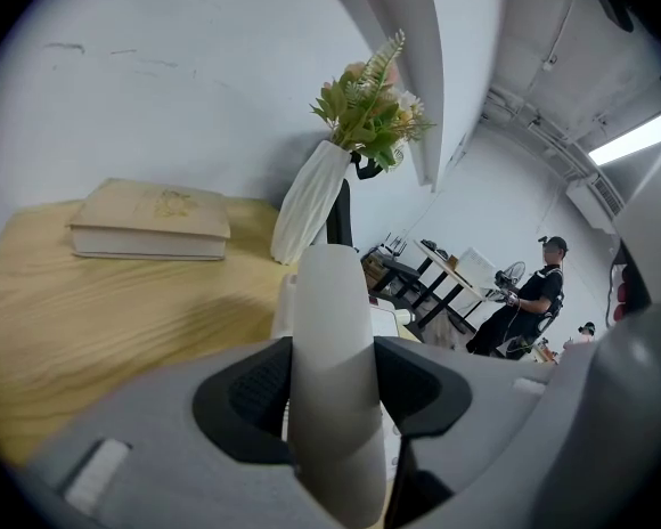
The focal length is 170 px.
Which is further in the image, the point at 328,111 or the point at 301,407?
the point at 328,111

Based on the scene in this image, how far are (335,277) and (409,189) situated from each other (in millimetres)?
1944

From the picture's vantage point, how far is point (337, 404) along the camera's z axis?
7.2 centimetres

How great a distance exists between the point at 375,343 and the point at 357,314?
20 mm

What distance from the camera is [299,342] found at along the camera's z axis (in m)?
0.091

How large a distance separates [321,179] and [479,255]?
1588 millimetres

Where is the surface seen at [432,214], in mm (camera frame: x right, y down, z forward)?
(1684, -809, 2522)

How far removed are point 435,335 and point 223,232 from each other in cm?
245.5

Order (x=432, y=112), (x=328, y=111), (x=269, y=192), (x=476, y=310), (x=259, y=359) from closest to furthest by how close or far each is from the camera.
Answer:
(x=259, y=359)
(x=328, y=111)
(x=269, y=192)
(x=432, y=112)
(x=476, y=310)

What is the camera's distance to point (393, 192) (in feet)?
4.381

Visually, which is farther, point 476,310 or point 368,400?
point 476,310

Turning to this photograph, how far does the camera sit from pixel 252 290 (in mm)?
231

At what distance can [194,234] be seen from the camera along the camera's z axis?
0.187 metres

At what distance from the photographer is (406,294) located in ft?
8.082

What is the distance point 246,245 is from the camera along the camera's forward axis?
29.2 centimetres

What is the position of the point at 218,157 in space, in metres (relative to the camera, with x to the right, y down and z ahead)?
(-0.251, -0.235, 0.304)

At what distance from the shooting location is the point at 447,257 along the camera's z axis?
159.8cm
